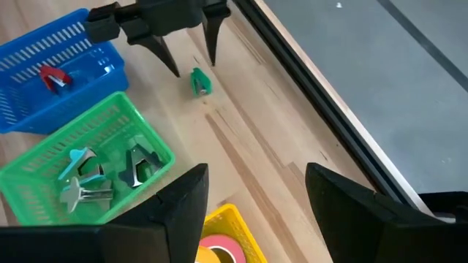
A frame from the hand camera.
What side-to-side motion aligns the claw with the red stapler at [53, 77]? left: 10.4 inches
Please tell me if, in the camera image, the end effector must shift up or down to be aimed at the red stapler at [53, 77]. up
Robot, how far forward along the tool axis is the red stapler at [53, 77] from your fingertips? 9.1 inches
